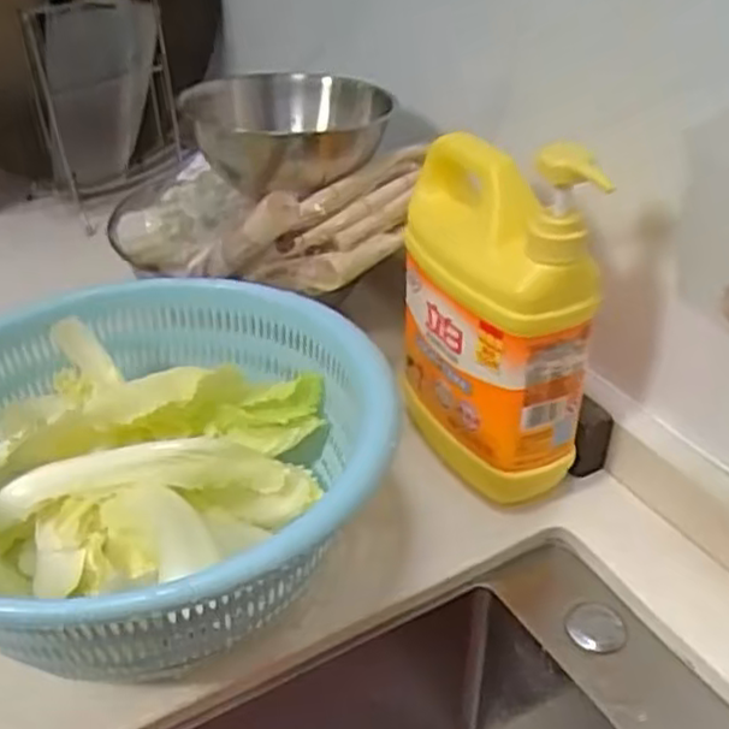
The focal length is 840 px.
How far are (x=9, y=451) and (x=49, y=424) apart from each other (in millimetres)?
28

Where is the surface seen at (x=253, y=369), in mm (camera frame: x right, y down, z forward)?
(-78, 4, 589)

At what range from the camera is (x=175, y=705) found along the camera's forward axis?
1.547ft

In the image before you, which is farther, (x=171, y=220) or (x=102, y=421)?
(x=171, y=220)

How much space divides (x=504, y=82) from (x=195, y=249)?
0.983 ft

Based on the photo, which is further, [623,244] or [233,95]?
[233,95]

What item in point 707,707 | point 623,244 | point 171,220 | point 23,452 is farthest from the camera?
point 171,220

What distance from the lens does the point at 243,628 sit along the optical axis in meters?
0.439

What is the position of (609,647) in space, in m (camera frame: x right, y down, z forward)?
(0.150, 0.174, 0.515)

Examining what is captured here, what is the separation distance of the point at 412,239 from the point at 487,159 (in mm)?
92

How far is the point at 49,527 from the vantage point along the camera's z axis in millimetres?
504

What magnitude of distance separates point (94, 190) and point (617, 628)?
804 millimetres

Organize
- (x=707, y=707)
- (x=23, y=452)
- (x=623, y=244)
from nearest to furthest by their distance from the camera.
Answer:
(x=707, y=707) < (x=23, y=452) < (x=623, y=244)

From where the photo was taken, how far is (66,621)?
362 mm

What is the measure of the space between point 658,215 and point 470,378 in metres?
0.151

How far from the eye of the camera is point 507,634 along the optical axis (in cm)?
55.6

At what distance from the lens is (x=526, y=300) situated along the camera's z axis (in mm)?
478

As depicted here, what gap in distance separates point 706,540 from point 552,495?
104 millimetres

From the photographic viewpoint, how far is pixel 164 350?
0.628 m

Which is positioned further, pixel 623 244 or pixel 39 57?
pixel 39 57

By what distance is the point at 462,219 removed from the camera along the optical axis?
539 mm

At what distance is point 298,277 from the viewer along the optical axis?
623 mm

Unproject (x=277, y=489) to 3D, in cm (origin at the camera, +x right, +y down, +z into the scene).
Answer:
(-5.7, 8.1, 54.6)
